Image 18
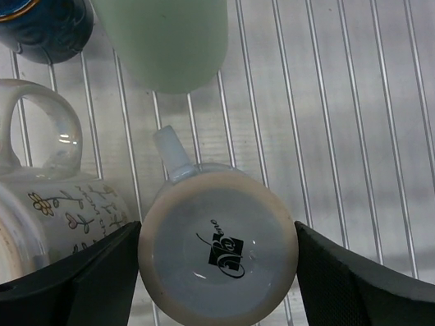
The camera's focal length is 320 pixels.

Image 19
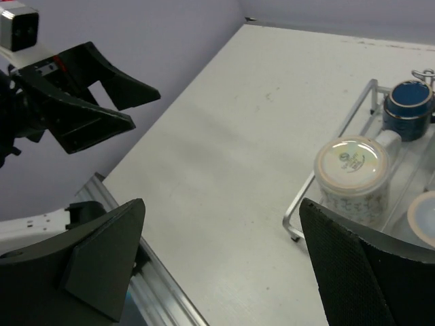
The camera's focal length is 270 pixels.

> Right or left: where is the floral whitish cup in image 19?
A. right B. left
A
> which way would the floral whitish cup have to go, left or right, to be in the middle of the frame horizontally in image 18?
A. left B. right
B
